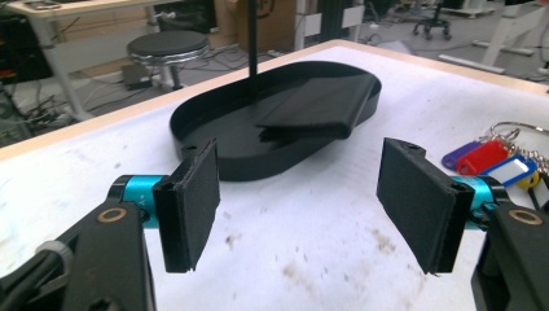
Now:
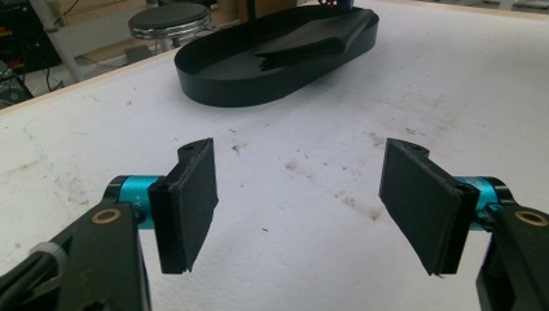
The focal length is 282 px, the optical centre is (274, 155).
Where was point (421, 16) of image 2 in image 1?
[421, 78]
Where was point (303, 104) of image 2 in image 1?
[303, 184]
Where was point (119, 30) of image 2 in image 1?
[118, 49]
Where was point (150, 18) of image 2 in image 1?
[150, 45]
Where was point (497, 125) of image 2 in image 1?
hidden
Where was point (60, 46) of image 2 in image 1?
[54, 62]
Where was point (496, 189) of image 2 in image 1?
on the gripper
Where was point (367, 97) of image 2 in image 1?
[369, 180]
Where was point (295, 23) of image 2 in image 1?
[296, 78]
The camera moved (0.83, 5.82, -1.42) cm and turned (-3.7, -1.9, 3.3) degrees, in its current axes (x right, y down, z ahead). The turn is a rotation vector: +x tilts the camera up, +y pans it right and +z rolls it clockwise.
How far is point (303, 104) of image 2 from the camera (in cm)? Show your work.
Match in image 1: (303, 184)
Lens distortion: small
Corrected for the turn = (303, 184) rotated by (3.7, 1.9, -3.3) degrees = (313, 164)
Disparity in y = 164 - 104 = 60 px
Pixels from centre = 164 - 155 = 9 px
Depth = (focal length * move down - pixels from centre * move ahead) / disparity = (282 * 5.82 - 9 * (-1.42)) / 60 = (1641.24 - (-12.78)) / 60 = 1654.02 / 60 = 27.6 cm
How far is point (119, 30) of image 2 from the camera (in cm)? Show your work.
Match in image 1: (118, 49)
Lens distortion: small
Corrected for the turn = (118, 49) rotated by (3.7, 1.9, -3.3) degrees = (120, 39)
Disparity in y = 39 - 30 = 9 px, too small to triangulate
Estimated depth: about 162.1 cm
